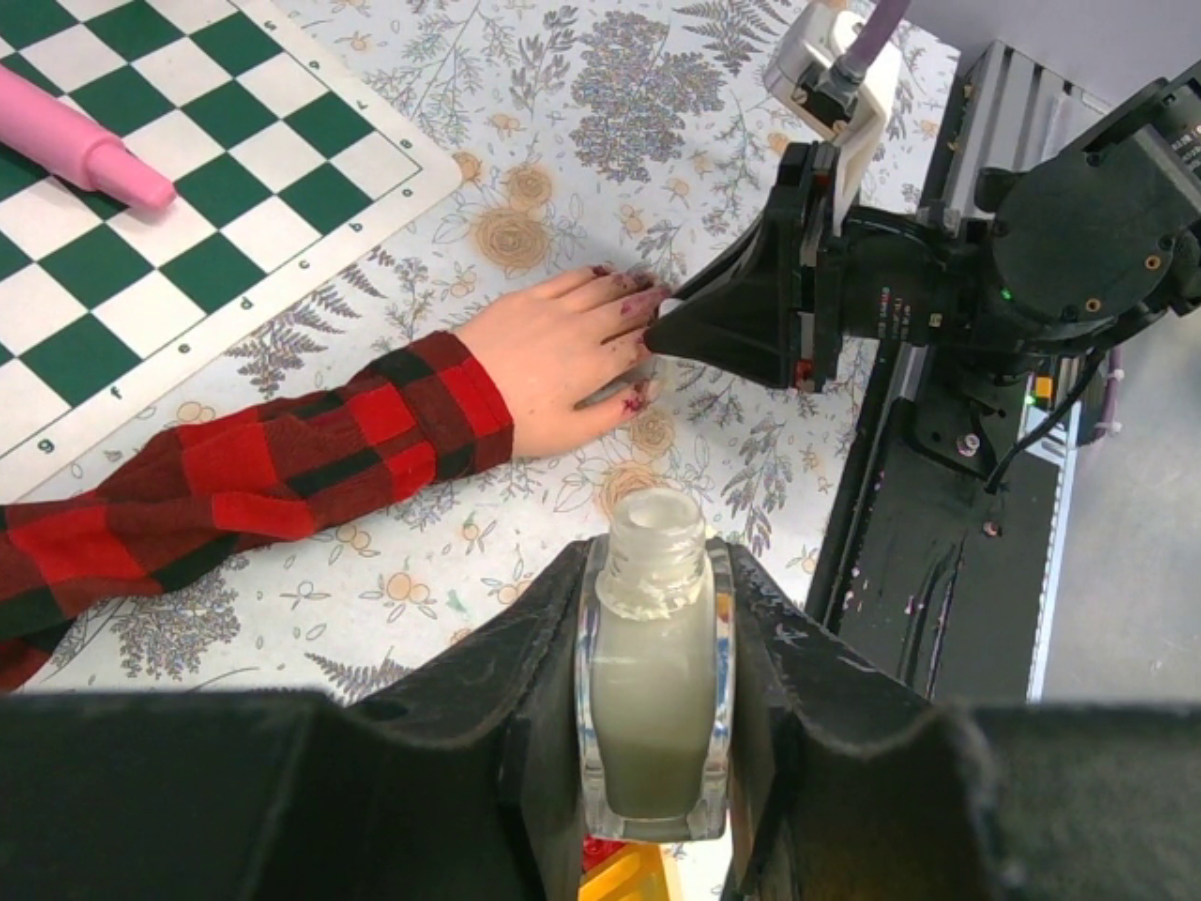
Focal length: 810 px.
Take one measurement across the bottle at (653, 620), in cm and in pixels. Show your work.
True size ≈ 5.1 cm
Edge pixels: (653, 488), (653, 839)
Size in pixels = 839 − 488 = 351 px
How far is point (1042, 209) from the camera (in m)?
0.266
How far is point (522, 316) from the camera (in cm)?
41.3
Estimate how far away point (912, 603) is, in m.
0.458
